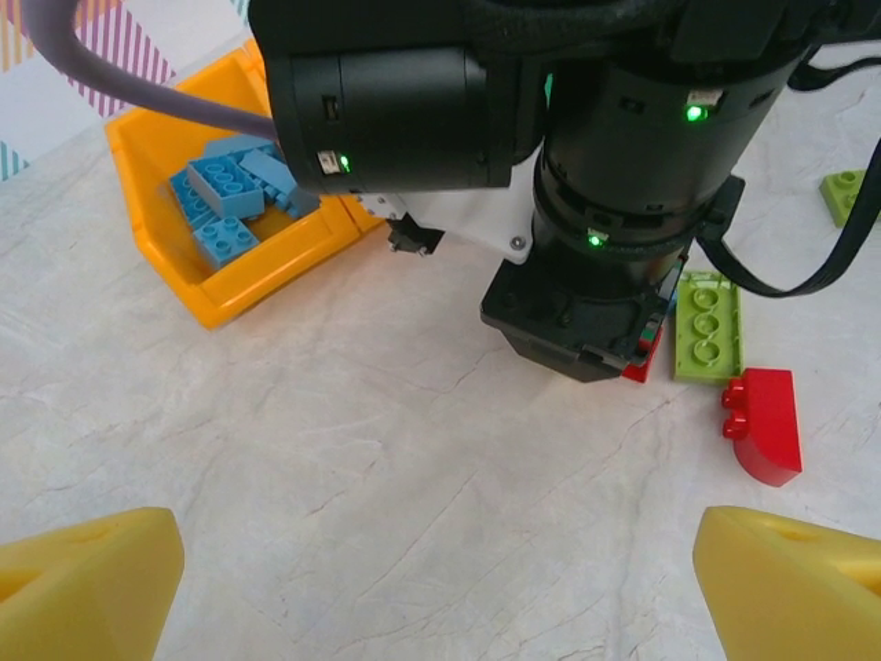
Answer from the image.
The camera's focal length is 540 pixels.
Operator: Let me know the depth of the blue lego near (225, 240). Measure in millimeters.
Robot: 366 millimeters
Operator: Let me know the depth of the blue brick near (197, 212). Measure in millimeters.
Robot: 406 millimeters
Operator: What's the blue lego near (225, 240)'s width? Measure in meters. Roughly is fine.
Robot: 0.03 meters
